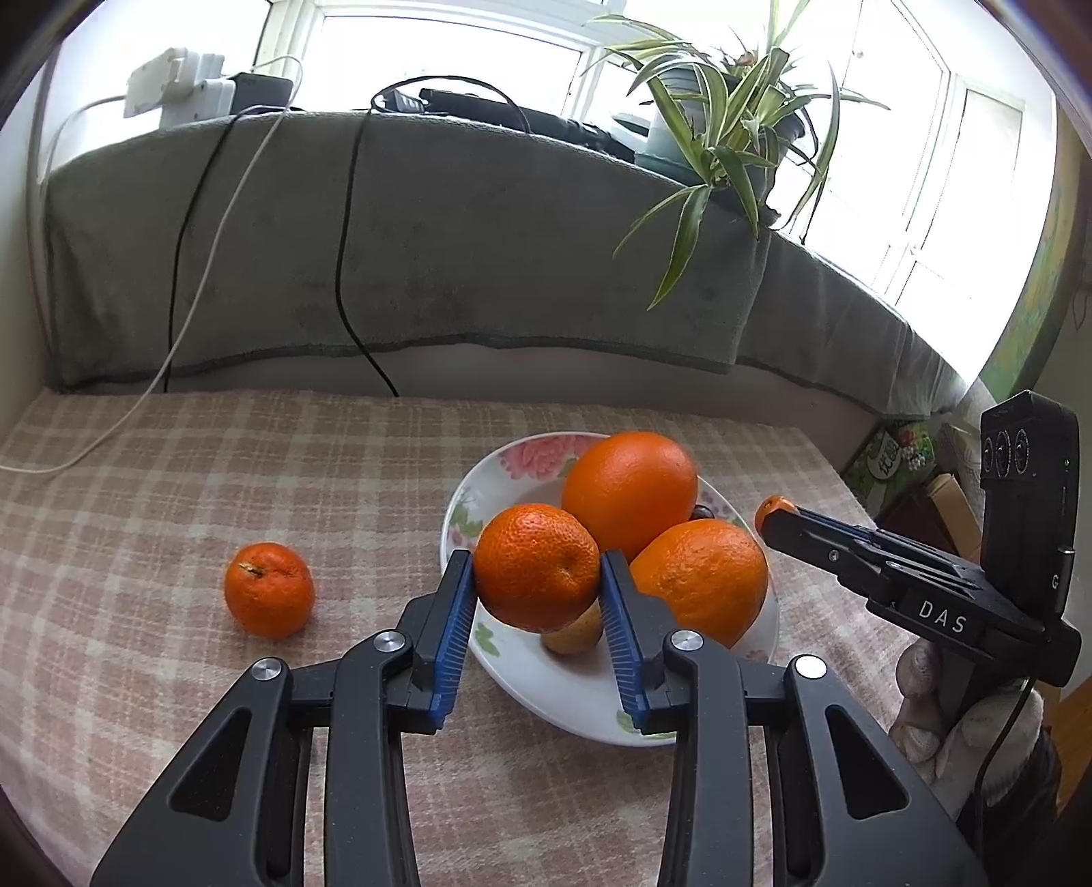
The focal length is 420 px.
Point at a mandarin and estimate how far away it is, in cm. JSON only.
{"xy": [536, 566], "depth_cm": 10.2}
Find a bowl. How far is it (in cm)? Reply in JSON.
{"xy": [546, 689], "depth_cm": 14.2}
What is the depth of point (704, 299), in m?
0.32
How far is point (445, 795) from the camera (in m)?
0.12
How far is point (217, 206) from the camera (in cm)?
18.1
